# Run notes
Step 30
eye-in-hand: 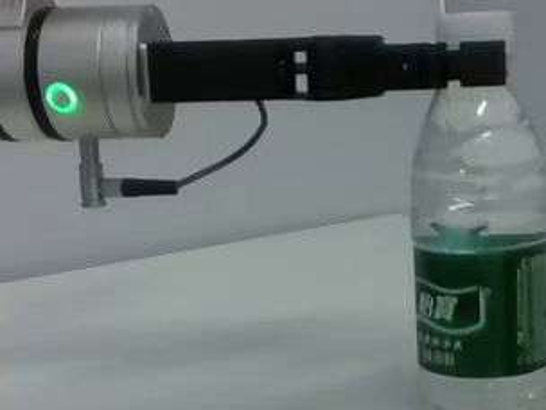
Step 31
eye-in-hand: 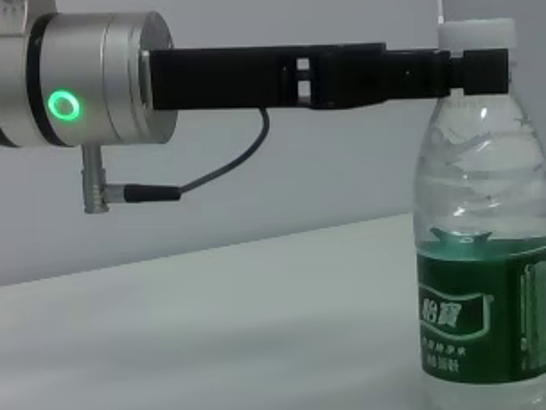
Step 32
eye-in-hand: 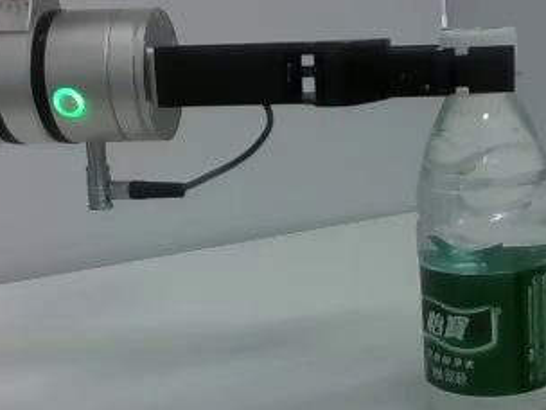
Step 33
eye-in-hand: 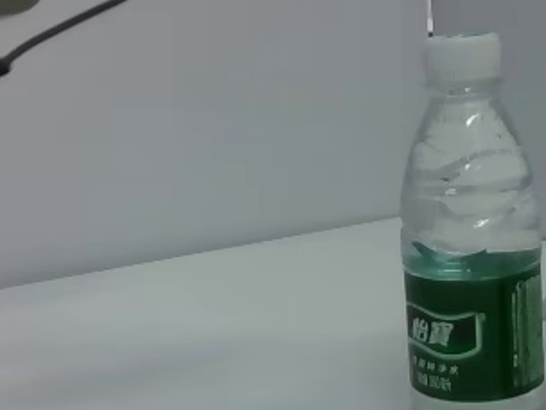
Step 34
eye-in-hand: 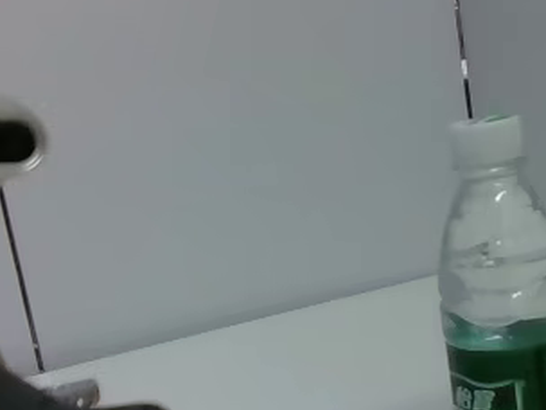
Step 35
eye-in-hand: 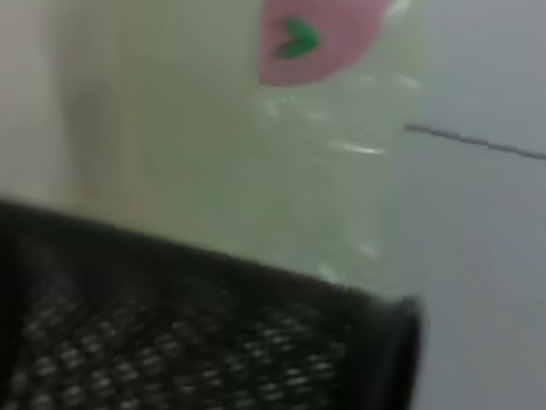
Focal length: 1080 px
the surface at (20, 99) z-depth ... 265 millimeters
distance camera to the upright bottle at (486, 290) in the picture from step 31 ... 437 millimeters
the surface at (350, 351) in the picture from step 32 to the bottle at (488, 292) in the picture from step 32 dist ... 183 millimeters
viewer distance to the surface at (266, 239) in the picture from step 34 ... 924 millimeters
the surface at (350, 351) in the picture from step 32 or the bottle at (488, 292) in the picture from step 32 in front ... the bottle at (488, 292) in the picture from step 32
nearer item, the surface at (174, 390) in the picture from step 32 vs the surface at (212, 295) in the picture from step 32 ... the surface at (174, 390) in the picture from step 32
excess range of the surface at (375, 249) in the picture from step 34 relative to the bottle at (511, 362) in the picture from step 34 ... 499 millimeters
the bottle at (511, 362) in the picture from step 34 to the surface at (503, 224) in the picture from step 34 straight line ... 60 millimeters
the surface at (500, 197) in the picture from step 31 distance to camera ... 434 millimeters
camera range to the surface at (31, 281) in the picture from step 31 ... 857 millimeters
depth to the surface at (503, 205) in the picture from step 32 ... 434 millimeters
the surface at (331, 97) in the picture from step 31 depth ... 449 millimeters
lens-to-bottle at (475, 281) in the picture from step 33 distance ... 437 millimeters
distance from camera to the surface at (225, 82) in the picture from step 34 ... 898 millimeters
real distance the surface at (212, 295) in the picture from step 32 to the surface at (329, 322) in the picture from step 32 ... 112 millimeters
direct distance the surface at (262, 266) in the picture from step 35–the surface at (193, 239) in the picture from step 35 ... 90 millimeters
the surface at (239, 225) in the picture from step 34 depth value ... 916 millimeters
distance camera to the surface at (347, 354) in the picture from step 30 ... 597 millimeters
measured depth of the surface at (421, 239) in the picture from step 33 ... 447 millimeters
